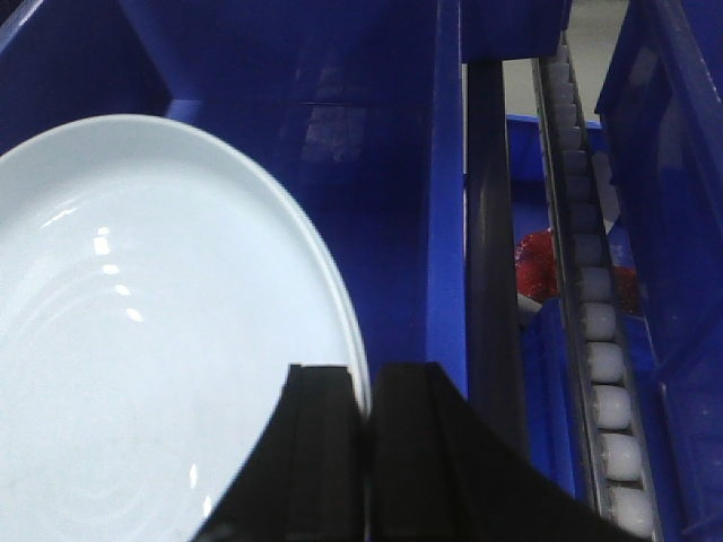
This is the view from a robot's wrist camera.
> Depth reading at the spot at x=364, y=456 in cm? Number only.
9.4
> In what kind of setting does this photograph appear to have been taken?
Blue bins beside a roller track
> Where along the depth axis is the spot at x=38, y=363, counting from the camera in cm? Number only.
18.3
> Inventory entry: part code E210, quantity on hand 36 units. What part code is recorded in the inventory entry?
The part code recorded in the entry is E210.
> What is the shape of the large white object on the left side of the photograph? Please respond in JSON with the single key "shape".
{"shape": "round"}
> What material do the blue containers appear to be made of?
Plastic
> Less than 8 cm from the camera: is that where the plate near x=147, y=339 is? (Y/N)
N
